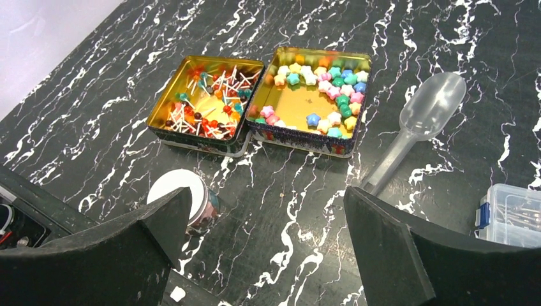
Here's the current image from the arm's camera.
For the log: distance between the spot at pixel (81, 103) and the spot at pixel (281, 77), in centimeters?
45.0 centimeters
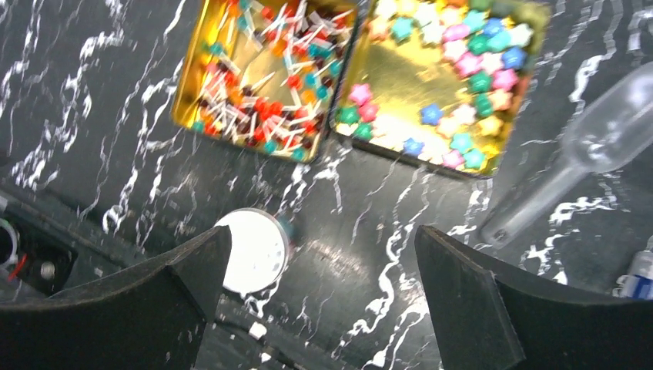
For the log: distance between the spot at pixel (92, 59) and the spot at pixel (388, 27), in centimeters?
38.0 centimeters
